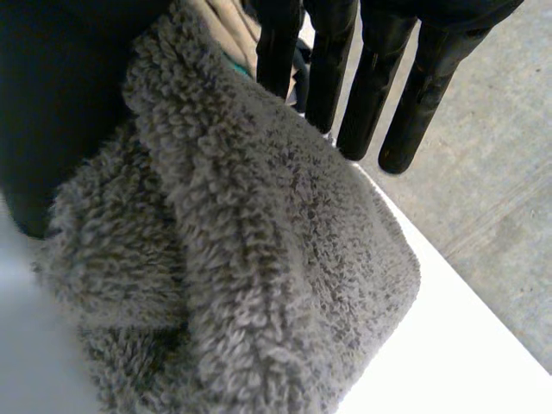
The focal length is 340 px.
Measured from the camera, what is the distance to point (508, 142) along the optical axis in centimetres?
56.5

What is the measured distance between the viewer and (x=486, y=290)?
553mm

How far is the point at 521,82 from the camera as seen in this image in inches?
22.30

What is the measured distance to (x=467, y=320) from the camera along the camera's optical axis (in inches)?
14.71

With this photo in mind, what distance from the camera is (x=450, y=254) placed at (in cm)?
59.4

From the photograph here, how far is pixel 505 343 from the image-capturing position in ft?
1.415

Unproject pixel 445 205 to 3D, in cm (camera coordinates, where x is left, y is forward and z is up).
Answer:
(-31.2, 61.1, -0.3)

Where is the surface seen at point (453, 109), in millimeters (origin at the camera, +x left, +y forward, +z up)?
(-336, 628, 177)

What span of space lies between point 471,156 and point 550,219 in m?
0.155

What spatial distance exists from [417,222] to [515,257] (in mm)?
161

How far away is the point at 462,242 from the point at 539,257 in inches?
4.21

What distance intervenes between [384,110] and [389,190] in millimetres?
171

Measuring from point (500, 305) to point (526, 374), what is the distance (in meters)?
0.173

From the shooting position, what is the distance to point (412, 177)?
65.6cm

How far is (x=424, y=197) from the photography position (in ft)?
2.087

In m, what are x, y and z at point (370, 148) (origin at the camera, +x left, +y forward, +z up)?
(-0.208, 0.725, 0.118)

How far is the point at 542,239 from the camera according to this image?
1.696 feet
